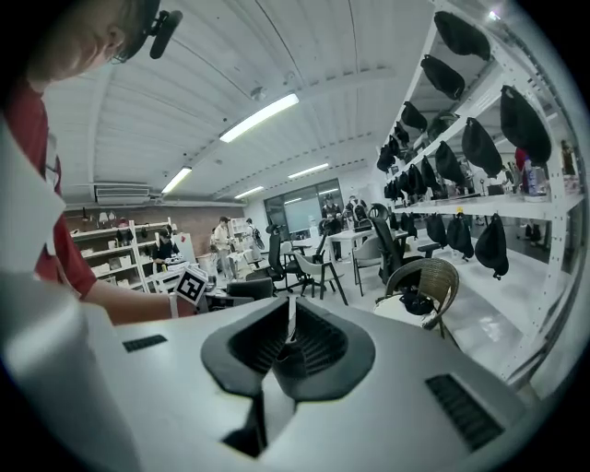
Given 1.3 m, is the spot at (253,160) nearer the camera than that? No
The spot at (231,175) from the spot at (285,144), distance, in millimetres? The distance is about 1884 mm.
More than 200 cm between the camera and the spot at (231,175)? Yes
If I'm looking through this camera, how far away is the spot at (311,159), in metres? Approximately 3.517 m.
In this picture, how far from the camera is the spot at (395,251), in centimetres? It's about 101.8 cm away.
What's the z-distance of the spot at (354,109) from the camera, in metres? Somewhere near 1.915 m.
